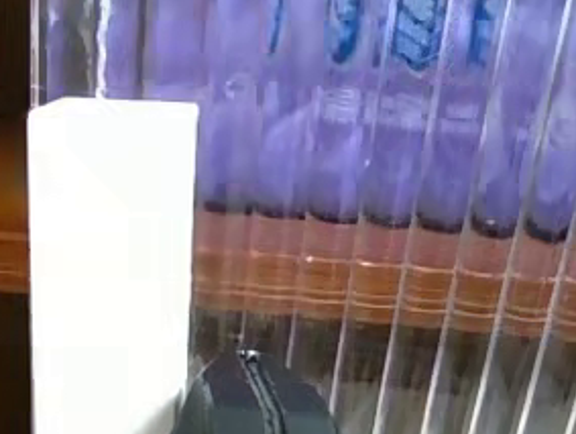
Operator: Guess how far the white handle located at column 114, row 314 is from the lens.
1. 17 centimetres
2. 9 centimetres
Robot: 2
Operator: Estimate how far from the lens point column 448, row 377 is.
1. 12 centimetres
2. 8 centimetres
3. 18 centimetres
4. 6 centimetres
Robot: 1
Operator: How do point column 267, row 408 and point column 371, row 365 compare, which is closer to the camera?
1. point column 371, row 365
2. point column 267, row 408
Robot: 2
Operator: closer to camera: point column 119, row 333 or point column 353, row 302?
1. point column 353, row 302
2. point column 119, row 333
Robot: 2
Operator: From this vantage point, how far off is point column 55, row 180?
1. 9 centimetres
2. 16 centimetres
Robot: 1
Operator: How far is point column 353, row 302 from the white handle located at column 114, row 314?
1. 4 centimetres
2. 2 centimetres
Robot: 1
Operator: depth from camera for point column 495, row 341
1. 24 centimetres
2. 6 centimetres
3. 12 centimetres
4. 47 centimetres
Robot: 3
